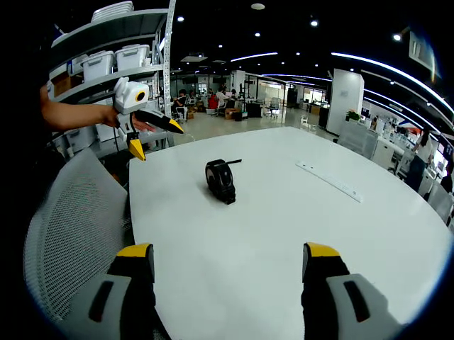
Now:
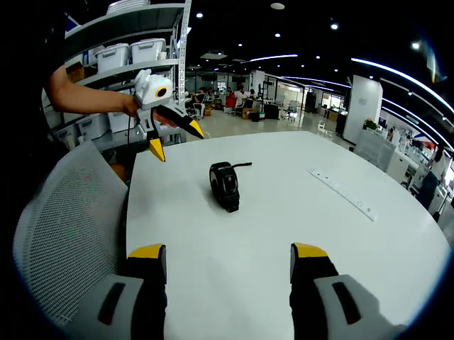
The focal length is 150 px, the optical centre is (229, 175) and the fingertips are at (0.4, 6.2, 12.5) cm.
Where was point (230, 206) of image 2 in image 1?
[228, 198]
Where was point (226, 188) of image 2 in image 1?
[223, 182]
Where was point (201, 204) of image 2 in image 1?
[199, 199]
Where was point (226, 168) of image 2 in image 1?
[221, 165]
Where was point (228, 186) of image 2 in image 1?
[225, 180]
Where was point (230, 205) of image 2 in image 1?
[227, 198]
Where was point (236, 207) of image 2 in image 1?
[233, 199]
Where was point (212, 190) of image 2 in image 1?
[208, 186]
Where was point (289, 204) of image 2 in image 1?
[280, 194]
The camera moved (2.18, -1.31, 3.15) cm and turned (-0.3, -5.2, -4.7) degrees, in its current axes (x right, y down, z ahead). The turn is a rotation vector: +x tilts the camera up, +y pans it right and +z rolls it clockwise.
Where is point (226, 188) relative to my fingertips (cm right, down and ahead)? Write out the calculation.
Match in image 1: (223, 182)
Lens distortion: small
With the camera's turn undone = (223, 182) rotated by (0.3, 5.2, 4.7) degrees = (236, 181)
Disparity in x = 236 − 226 = 10 px
Pixels from centre = 236 − 229 = 7 px
Depth = (focal length × move right − pixels from centre × move ahead) / disparity = (150 × 2.18 − 7 × 3.15) / 10 = (327 − 22.05) / 10 = 304.95 / 10 = 30.5 cm
Right of the camera = (x − centre x) × depth / focal length = (226 − 229) × 30.5 / 150 = -0.6 cm
Down from the camera = (y − centre y) × depth / focal length = (188 − 175) × 30.5 / 150 = 2.6 cm
Offset = (right, down, depth) − fingertips = (-0.6, 2.6, 30.5) − (0.4, 6.2, 12.5) = (-1.0, -3.6, 18.0) cm
Between the fingers? no
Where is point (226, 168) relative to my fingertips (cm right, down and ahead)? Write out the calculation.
Match in image 1: (221, 165)
Lens distortion: small
With the camera's turn undone = (221, 165) rotated by (0.3, 5.2, 4.7) degrees = (235, 164)
Disparity in x = 235 − 226 = 9 px, too small to triangulate
Depth ≈ 31.6 cm
Right of the camera = (x − centre x) × depth / focal length = (226 − 229) × 31.6 / 150 = -0.6 cm
Down from the camera = (y − centre y) × depth / focal length = (168 − 175) × 31.6 / 150 = -1.5 cm
Offset = (right, down, depth) − fingertips = (-0.6, -1.5, 31.6) − (0.4, 6.2, 12.5) = (-1.0, -7.7, 19.1) cm
Between the fingers? no
